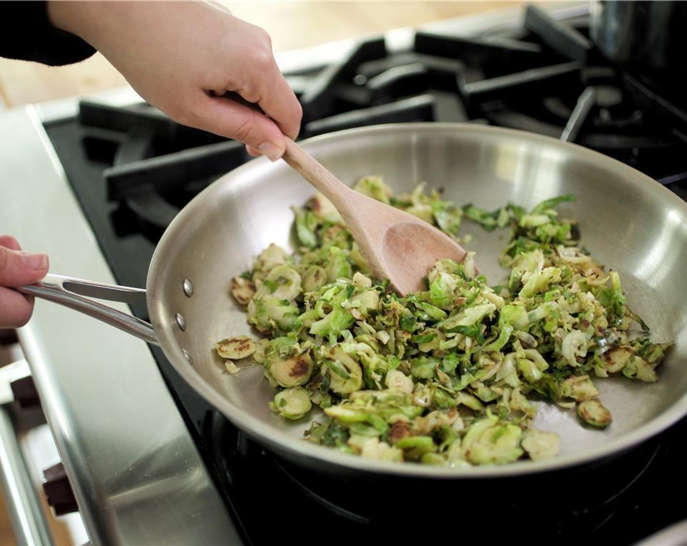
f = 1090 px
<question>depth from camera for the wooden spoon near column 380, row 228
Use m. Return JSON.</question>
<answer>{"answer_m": 0.672}</answer>
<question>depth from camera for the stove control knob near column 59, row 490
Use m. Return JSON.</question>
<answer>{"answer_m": 0.604}</answer>
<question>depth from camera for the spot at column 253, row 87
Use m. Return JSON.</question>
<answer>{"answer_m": 0.615}</answer>
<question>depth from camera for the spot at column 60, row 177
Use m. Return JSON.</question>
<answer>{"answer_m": 0.792}</answer>
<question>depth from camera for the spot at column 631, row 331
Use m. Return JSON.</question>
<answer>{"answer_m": 0.638}</answer>
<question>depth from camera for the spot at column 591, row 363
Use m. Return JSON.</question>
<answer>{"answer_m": 0.615}</answer>
